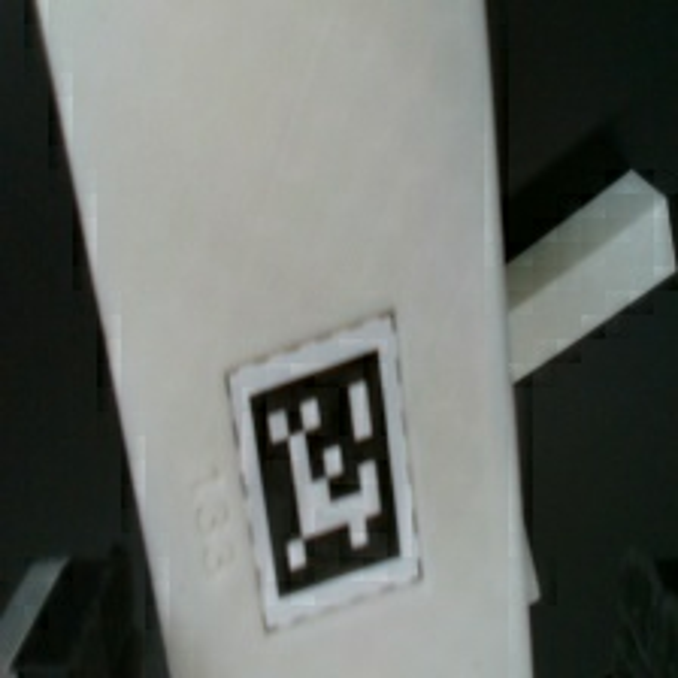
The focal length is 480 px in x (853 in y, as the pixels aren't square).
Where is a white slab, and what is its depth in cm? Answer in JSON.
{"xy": [255, 180], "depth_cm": 6.5}
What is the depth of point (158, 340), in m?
0.068
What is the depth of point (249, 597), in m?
0.074
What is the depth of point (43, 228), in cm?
24.9
